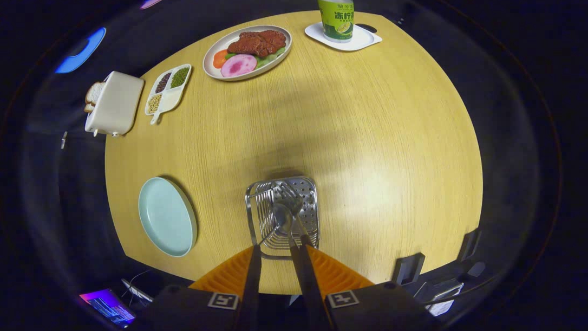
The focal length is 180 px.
(1) What distance is the table at [363, 141] from the camera at?
(1) 17.7 centimeters
(2) 27.5 centimeters
Solution: (2)
(2) Work out how far the spot at [241, 141] is from the camera's viewpoint.
(1) 14.7 centimeters
(2) 30.9 centimeters
Solution: (2)
(3) Now find how far the spot at [295, 98] is from the table at [363, 141].
(1) 7.8 centimeters
(2) 26.8 centimeters
(3) 14.4 centimeters
Solution: (3)
(4) Tell me the distance between the spot at [378, 92] and the spot at [223, 150].
(1) 92.4 centimeters
(2) 54.0 centimeters
(3) 18.4 centimeters
(4) 31.6 centimeters
Solution: (4)
(5) Where along the depth axis is the spot at [261, 62], counting from the camera?
(1) 30.1 centimeters
(2) 58.5 centimeters
Solution: (1)
(6) Can you measure the spot at [425, 128] to the spot at [261, 62]?
(1) 72.1 centimeters
(2) 308.1 centimeters
(3) 149.0 centimeters
(4) 34.8 centimeters
Solution: (4)
